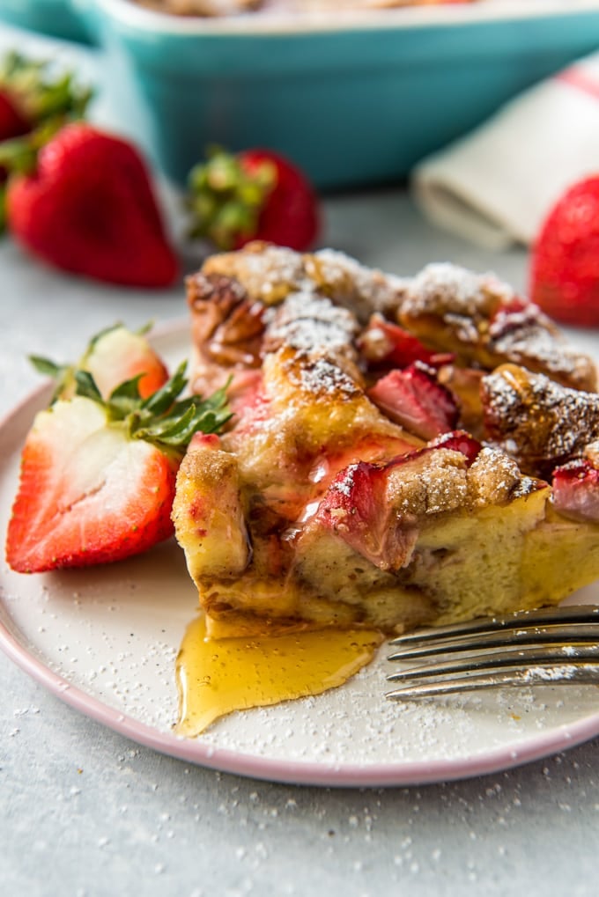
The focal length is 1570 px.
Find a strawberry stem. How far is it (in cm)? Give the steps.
Pixel: (227, 197)
Opposite edges: (208, 238), (241, 165)
Size in the image = √((241 - 208)² + (238 - 165)²) = 80 px
Real size ≈ 2.1 cm
Depth = focal length · real size / size in the image = 1570 · 2.1 / 80 = 41.2 cm
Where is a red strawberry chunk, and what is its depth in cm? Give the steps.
Pixel: (374, 506)
Opposite edges: (342, 538), (462, 432)
Size in the image = √((462 - 342)² + (538 - 432)²) = 160 px
Real size ≈ 2.5 cm
Depth = focal length · real size / size in the image = 1570 · 2.5 / 160 = 24.5 cm
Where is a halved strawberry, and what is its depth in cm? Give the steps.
Pixel: (103, 474)
Opposite edges: (11, 567), (184, 366)
Size in the image = √((184 - 11)² + (567 - 366)²) = 265 px
Real size ≈ 4.6 cm
Depth = focal length · real size / size in the image = 1570 · 4.6 / 265 = 27.3 cm
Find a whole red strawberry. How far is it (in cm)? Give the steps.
Pixel: (92, 209)
Opposite edges: (37, 158), (172, 282)
Size in the image = √((172 - 37)² + (282 - 158)²) = 183 px
Real size ≈ 4.8 cm
Depth = focal length · real size / size in the image = 1570 · 4.8 / 183 = 41.2 cm
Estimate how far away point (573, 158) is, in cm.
42.4
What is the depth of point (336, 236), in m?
0.45
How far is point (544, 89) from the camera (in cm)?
43.6
